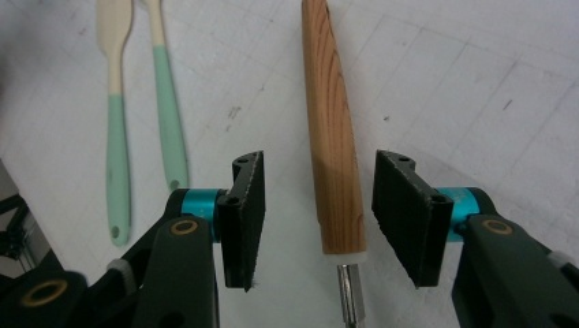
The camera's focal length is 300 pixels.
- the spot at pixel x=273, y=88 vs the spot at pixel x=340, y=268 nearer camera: the spot at pixel x=340, y=268
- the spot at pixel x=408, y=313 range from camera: 0.114 m
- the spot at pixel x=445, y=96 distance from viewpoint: 0.121 m
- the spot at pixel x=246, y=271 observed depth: 0.077 m
